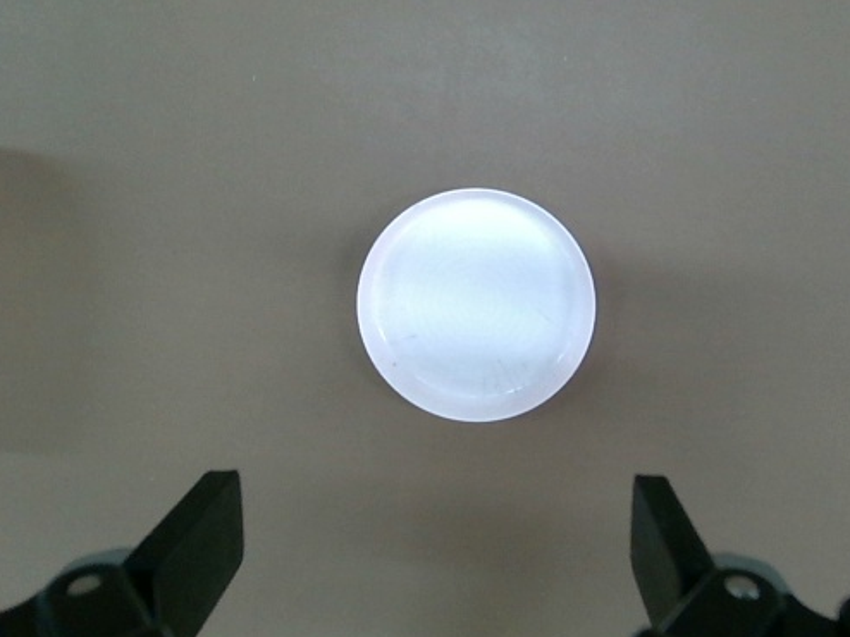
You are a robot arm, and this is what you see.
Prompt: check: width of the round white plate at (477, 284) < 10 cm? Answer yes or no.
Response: No.

